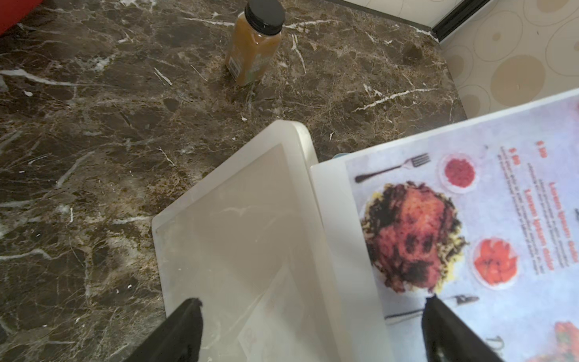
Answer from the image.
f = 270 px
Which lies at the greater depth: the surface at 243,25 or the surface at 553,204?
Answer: surface at 243,25
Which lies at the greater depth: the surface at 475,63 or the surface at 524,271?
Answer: surface at 475,63
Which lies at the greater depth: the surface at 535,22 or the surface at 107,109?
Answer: surface at 535,22
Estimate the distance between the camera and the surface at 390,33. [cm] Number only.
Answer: 55
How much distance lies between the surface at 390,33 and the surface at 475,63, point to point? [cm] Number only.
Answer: 26
